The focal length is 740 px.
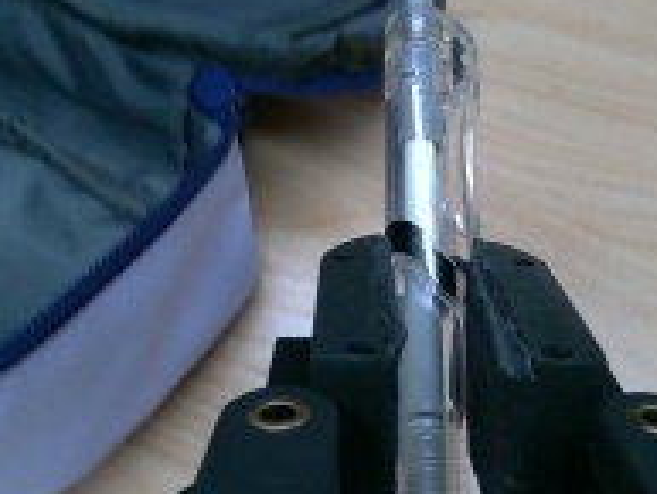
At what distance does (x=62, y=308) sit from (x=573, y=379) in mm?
95

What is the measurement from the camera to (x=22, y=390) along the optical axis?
13.3cm

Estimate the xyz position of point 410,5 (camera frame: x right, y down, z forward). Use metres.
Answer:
(0.017, -0.048, 0.148)

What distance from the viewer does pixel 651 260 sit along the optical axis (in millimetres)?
193

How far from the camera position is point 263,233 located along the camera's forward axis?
20.6 centimetres

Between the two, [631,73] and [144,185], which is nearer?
[144,185]

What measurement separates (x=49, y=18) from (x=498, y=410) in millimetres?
181

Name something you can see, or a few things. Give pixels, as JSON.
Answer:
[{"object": "clear plastic pen", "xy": [430, 192]}]

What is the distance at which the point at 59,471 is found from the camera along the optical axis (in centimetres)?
14.7

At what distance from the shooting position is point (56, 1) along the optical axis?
0.208 metres

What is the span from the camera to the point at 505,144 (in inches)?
8.68

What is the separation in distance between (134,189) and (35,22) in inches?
2.16

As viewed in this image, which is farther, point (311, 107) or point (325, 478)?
point (311, 107)

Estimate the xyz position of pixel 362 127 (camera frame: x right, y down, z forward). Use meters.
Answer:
(0.011, -0.036, 0.228)

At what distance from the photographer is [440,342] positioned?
0.318 ft

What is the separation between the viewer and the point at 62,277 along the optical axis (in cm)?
19.3

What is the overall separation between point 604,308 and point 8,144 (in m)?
0.172

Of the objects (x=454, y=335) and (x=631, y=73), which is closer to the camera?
(x=454, y=335)
